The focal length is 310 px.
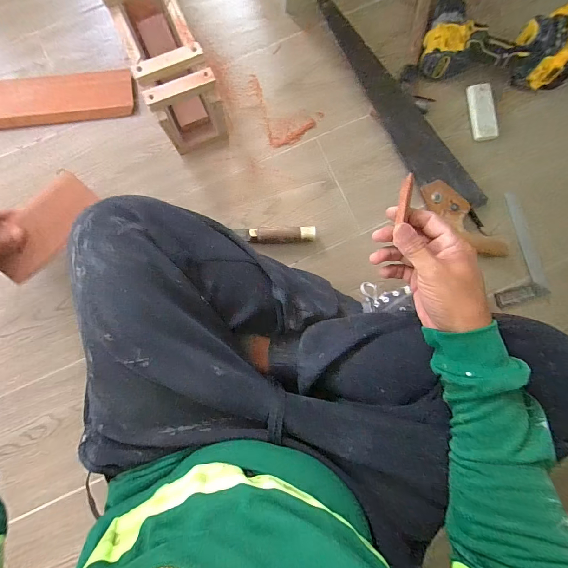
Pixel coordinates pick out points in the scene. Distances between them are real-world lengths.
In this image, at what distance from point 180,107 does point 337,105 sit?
0.956 feet

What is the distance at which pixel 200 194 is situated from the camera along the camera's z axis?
55.5cm

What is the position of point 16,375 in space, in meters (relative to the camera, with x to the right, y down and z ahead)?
(-0.472, 0.159, 0.537)

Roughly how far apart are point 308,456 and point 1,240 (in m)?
0.520

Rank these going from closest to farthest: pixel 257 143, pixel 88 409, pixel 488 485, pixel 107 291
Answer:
1. pixel 488 485
2. pixel 107 291
3. pixel 88 409
4. pixel 257 143

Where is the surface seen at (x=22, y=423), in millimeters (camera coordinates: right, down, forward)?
(-451, 238, 532)

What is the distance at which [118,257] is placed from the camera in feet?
1.200

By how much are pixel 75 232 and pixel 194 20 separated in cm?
49.9

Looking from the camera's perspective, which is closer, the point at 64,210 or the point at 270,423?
the point at 270,423

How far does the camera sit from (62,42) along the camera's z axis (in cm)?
53.2

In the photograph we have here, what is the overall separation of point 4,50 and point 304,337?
32.08 inches

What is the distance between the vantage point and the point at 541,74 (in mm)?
540

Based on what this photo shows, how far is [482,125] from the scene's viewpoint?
577 mm

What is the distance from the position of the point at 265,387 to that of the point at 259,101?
1.678ft

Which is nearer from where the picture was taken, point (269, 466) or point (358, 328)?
point (269, 466)

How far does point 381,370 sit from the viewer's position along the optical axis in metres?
0.422

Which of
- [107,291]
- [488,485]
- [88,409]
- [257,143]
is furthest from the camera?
[257,143]

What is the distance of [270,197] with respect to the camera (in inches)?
22.19

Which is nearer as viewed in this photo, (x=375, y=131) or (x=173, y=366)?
(x=173, y=366)

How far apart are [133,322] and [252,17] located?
62.0 cm

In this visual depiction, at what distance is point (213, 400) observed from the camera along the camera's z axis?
402 millimetres

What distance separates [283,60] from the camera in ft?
1.858

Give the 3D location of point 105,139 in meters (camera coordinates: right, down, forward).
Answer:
(-0.341, -0.278, 0.549)
